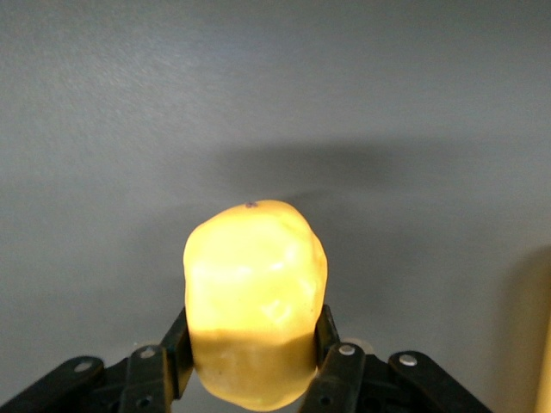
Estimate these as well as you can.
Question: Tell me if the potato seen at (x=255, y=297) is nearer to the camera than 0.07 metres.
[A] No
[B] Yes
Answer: A

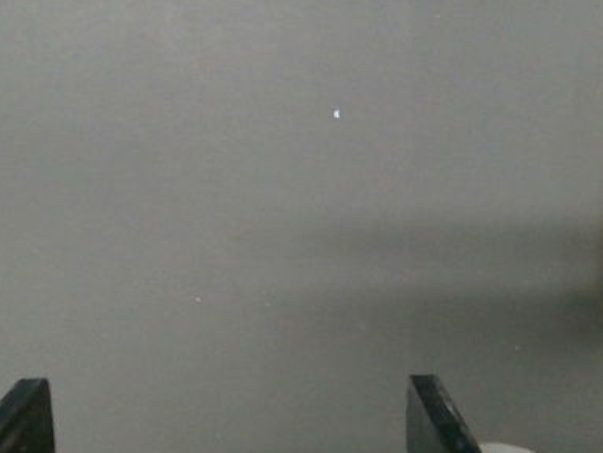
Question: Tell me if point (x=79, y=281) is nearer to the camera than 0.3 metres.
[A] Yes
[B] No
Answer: B

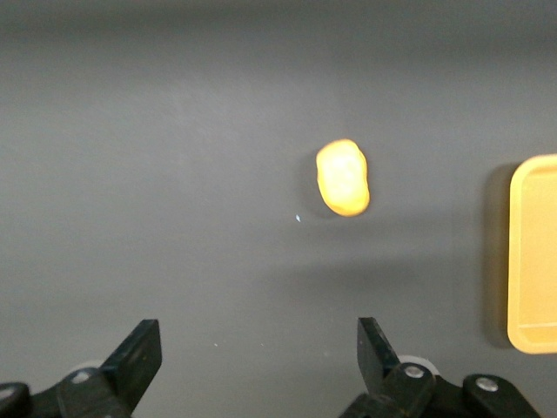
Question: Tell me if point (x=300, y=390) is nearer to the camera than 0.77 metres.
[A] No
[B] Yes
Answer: B

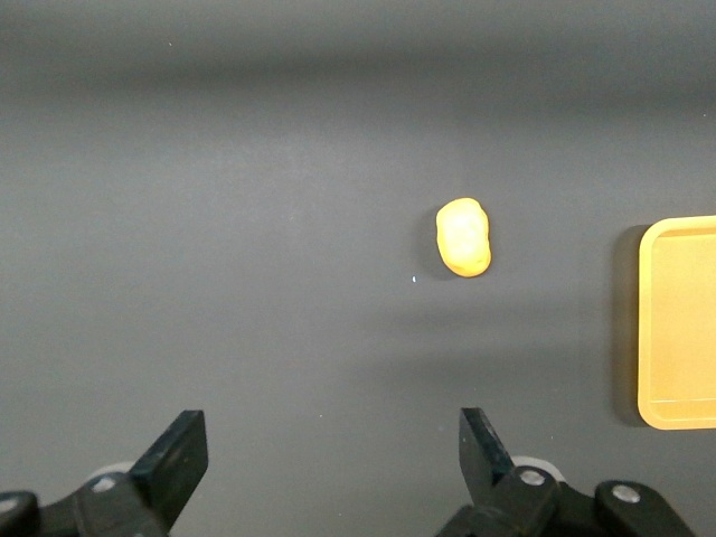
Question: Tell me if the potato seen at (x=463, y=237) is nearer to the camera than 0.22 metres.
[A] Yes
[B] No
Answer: B

